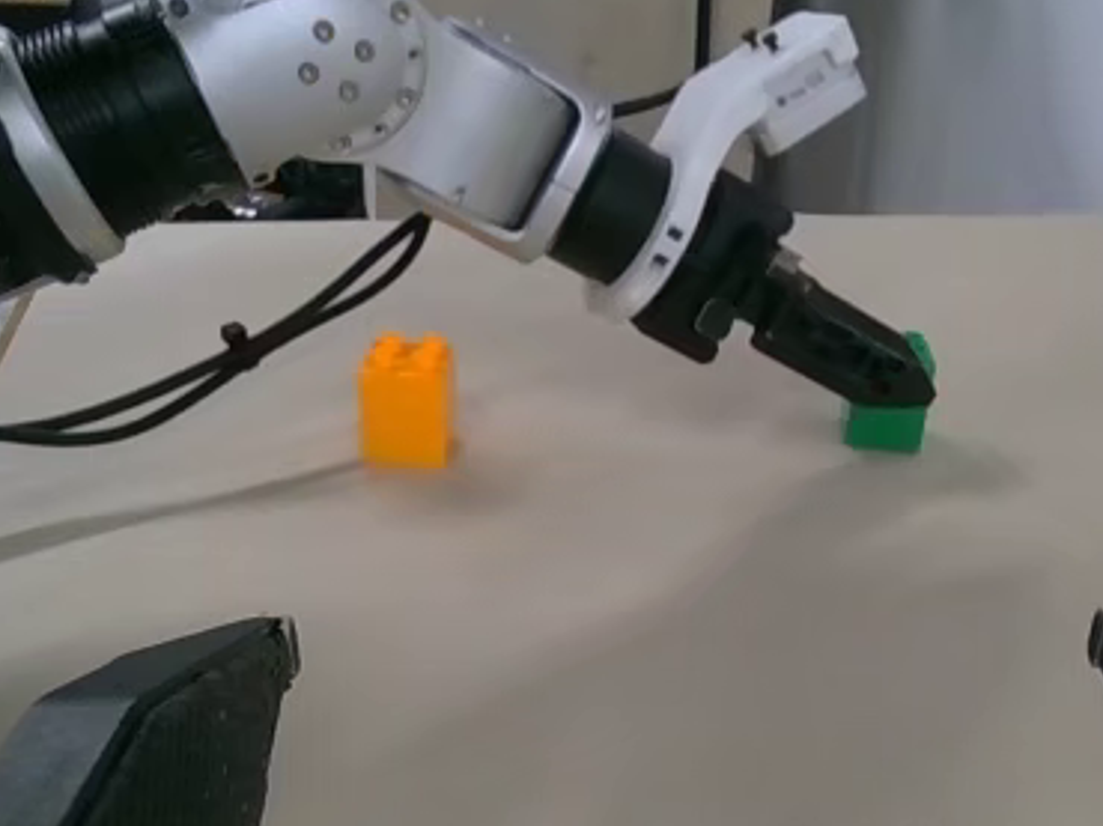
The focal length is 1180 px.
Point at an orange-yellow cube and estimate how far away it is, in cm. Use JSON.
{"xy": [406, 383], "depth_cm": 42.1}
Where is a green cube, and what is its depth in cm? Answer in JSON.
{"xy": [877, 430], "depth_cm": 47.2}
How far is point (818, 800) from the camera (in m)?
0.296
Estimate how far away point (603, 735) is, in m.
0.317
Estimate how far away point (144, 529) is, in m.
0.398
